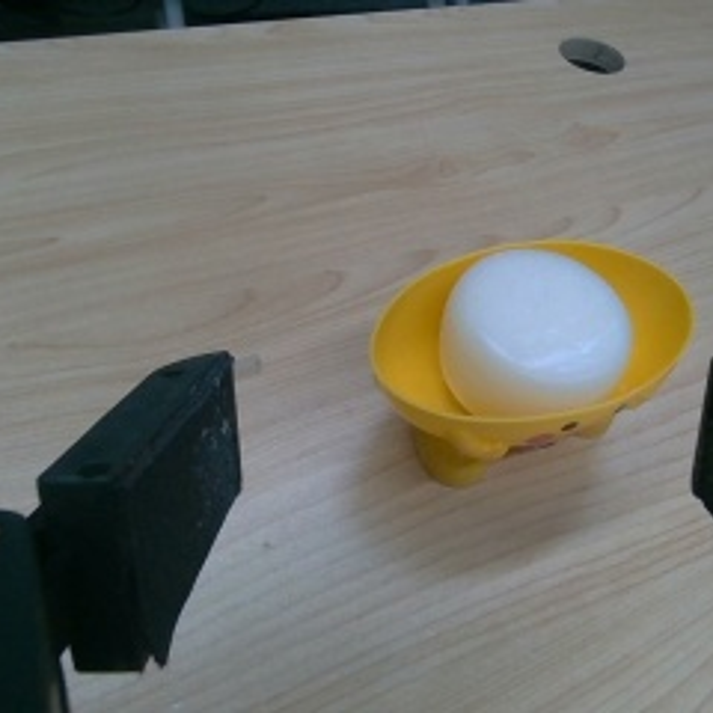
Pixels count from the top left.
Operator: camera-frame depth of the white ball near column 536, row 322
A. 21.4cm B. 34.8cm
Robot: A
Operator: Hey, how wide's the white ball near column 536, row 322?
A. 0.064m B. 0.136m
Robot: A
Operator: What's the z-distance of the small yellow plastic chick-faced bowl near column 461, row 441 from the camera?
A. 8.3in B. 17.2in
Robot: A
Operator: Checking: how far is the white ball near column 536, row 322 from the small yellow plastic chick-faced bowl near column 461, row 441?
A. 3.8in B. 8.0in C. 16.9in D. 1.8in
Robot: D
